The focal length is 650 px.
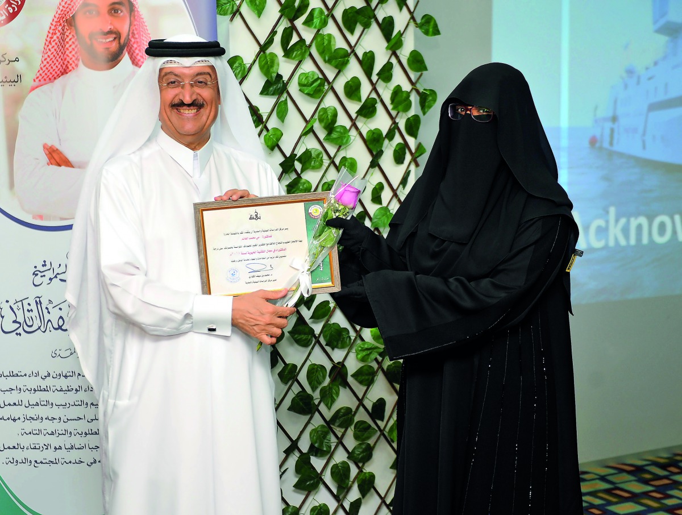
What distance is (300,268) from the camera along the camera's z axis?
1598 mm

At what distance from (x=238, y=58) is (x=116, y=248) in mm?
858

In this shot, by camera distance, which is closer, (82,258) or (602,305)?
(82,258)

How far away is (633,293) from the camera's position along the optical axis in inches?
129

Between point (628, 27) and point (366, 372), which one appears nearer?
point (366, 372)

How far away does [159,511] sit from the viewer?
159 cm

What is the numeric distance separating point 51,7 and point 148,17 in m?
0.29

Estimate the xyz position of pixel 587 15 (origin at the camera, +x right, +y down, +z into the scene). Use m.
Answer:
(1.15, -1.13, 3.04)

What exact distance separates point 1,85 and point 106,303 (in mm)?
884

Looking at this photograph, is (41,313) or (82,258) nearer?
(82,258)

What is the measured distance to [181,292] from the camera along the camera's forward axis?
1548 mm

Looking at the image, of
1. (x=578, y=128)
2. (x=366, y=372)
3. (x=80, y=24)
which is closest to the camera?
(x=80, y=24)

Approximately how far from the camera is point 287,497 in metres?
2.35

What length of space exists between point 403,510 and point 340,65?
1453 mm

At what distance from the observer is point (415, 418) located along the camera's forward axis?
5.58 feet

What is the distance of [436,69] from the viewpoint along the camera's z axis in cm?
269

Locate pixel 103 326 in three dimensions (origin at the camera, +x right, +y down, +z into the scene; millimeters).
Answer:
(-621, 180, 1701)

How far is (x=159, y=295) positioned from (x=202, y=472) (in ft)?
1.48

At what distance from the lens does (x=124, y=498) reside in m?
1.58

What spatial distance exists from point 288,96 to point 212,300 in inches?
37.4

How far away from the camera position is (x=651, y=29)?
10.4 ft

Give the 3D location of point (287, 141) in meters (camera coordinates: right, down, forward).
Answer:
(-0.19, -0.40, 2.26)

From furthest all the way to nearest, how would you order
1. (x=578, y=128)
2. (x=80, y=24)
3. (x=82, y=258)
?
1. (x=578, y=128)
2. (x=80, y=24)
3. (x=82, y=258)
